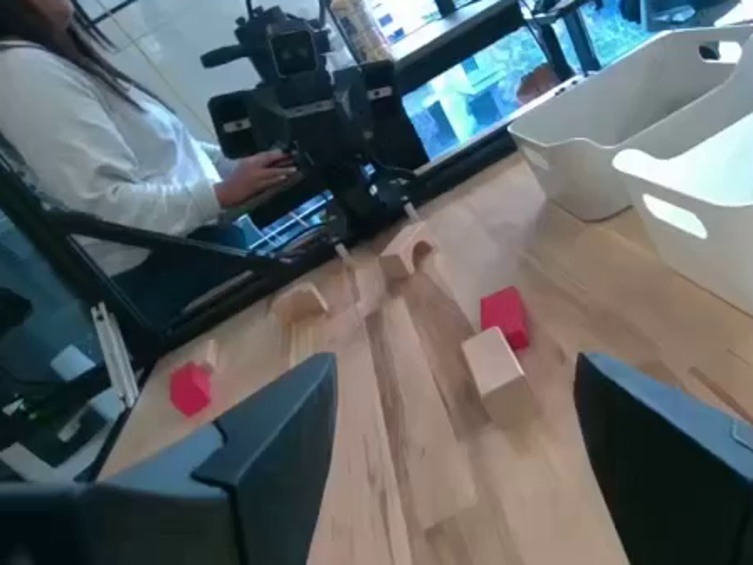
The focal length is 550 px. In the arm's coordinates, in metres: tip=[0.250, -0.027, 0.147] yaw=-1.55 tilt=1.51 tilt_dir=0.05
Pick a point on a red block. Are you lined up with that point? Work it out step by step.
Red block: pixel (503, 305)
Going straight down, the gripper lands: below the image
Error right in the image: about -0.008 m
Error up in the image: about 0.279 m
Image right, in the arm's axes = (cos(yaw), sin(yaw)) = (cos(-1.55), sin(-1.55)) = (0.021, -1.000)
Image up, in the arm's axes = (-sin(yaw), cos(yaw)) = (1.000, 0.021)
Move = error right * image right + error up * image up = -0.008 * (0.021, -1.000) + 0.279 * (1.000, 0.021) = (0.279, 0.014) m
Goal = tip + move = (0.250, -0.027) + (0.279, 0.014) = (0.529, -0.013) m
Length of the move = sqrt(0.279^2 + 0.014^2) = 0.279 m
Lined up (within 0.02 m)? 0.279 >= 0.02, so no
